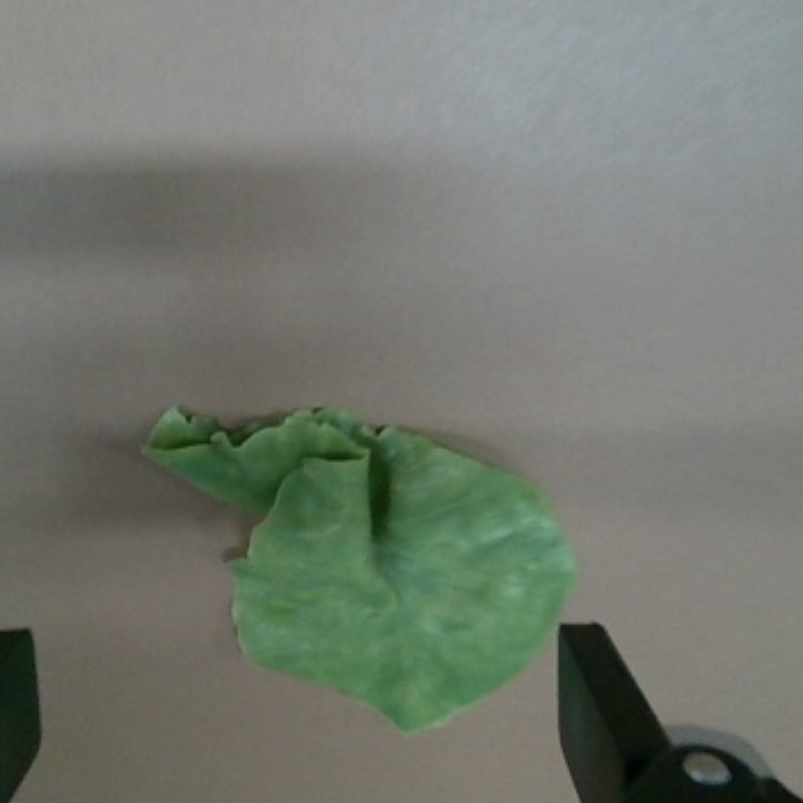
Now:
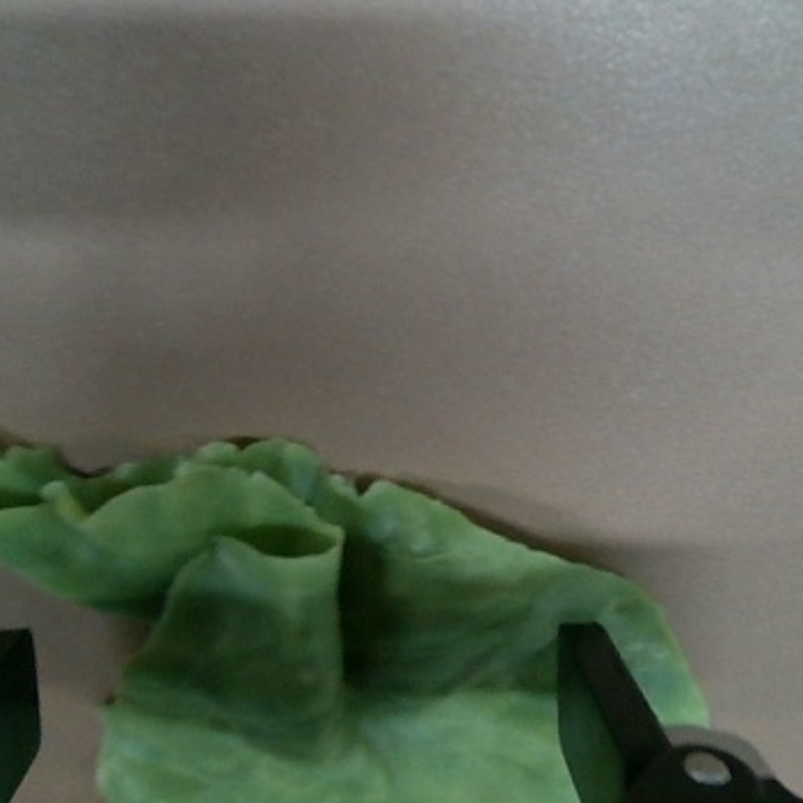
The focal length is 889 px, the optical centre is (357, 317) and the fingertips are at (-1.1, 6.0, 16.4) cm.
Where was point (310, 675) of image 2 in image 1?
[354, 536]
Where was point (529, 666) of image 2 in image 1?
[473, 533]
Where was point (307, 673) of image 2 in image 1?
[352, 535]
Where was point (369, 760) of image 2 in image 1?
[387, 586]
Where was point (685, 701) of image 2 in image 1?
[559, 549]
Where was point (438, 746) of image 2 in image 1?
[425, 580]
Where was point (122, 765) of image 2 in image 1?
[246, 602]
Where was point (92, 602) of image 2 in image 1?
[235, 499]
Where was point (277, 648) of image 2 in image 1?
[336, 522]
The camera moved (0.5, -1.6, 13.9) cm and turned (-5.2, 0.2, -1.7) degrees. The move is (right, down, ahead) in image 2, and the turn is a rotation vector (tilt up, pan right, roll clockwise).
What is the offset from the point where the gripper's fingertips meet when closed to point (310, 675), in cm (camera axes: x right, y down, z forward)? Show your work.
In image 1: (354, 536)
Lens distortion: small
With the camera's turn undone = (354, 536) rotated by (5.2, -0.2, 1.7) degrees = (346, 452)
Disparity in y = 452 - 675 = -223 px
Pixels from centre = 452 - 317 = 135 px
Depth = (focal length × move down - pixels from centre × move ahead) / disparity = (889 × (-1.6) - 135 × 13.9) / (-223) = (-1422.4 - 1876.5) / (-223) = -3298.9 / (-223) = 14.8 cm
Right of the camera = (x - centre x) × depth / focal length = (310 - 357) × 14.8 / 889 = -0.8 cm
Down from the camera = (y - centre y) × depth / focal length = (675 - 317) × 14.8 / 889 = 6.0 cm
Offset = (right, down, depth) - fingertips = (-0.8, 6.0, 14.8) - (-1.1, 6.0, 16.4) = (0.3, 0.0, -1.6) cm
Would the fingertips close on that exact spot? yes
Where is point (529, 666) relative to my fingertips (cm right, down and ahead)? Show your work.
In image 1: (473, 533)
Lens distortion: small
With the camera's turn undone = (473, 533) rotated by (5.2, -0.2, 1.7) degrees = (463, 452)
Disparity in y = 452 - 666 = -214 px
Pixels from centre = 452 - 317 = 135 px
Depth = (focal length × move down - pixels from centre × move ahead) / disparity = (889 × (-1.6) - 135 × 13.9) / (-214) = (-1422.4 - 1876.5) / (-214) = -3298.9 / (-214) = 15.4 cm
Right of the camera = (x - centre x) × depth / focal length = (529 - 357) × 15.4 / 889 = 3.0 cm
Down from the camera = (y - centre y) × depth / focal length = (666 - 317) × 15.4 / 889 = 6.0 cm
Offset = (right, down, depth) - fingertips = (3.0, 6.0, 15.4) - (-1.1, 6.0, 16.4) = (4.1, 0.0, -1.0) cm
Would the fingertips close on that exact spot? maybe
